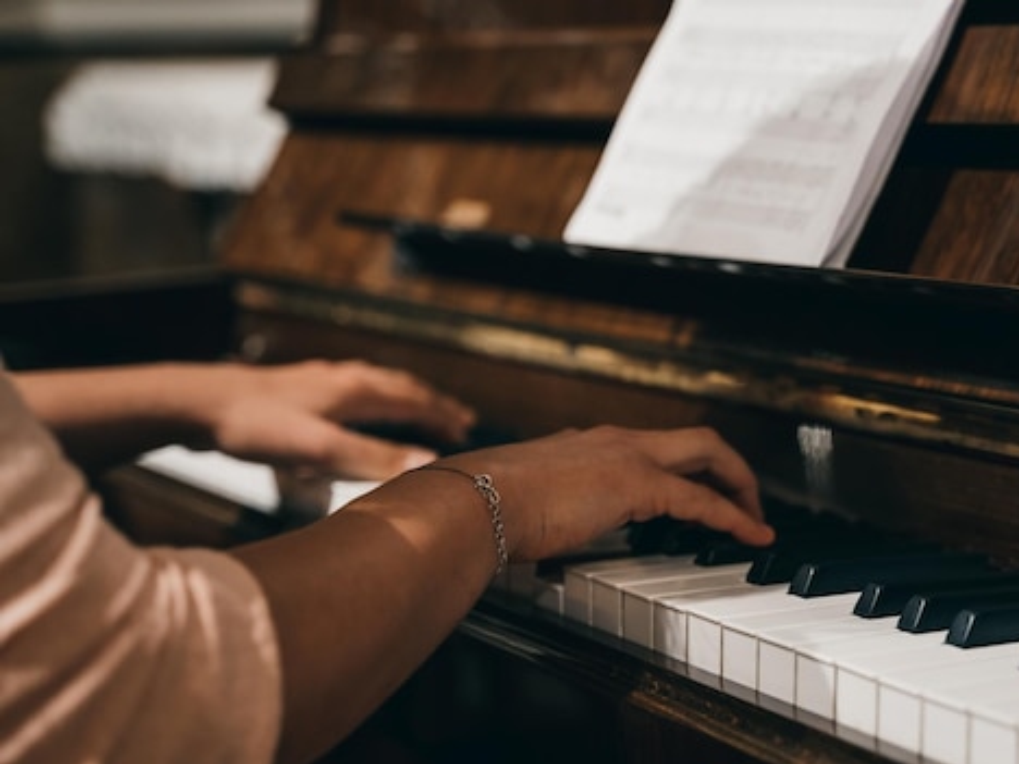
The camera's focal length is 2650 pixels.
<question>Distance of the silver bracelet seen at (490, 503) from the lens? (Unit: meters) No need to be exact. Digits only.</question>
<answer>1.04</answer>
